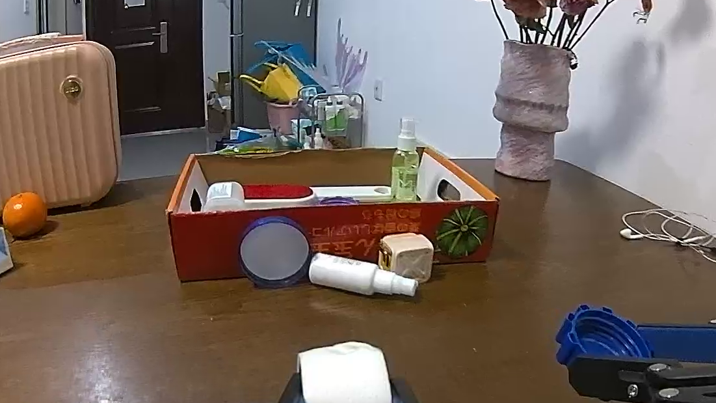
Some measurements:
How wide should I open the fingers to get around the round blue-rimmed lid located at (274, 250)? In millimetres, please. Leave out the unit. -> 65
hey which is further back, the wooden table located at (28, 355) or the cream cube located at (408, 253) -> cream cube
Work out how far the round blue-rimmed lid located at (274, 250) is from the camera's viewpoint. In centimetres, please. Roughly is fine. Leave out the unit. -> 43
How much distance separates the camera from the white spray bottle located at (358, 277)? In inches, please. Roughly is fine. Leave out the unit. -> 17
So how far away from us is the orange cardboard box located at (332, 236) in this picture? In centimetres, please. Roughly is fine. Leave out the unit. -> 45
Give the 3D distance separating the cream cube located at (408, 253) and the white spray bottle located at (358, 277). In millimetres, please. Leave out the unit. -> 52
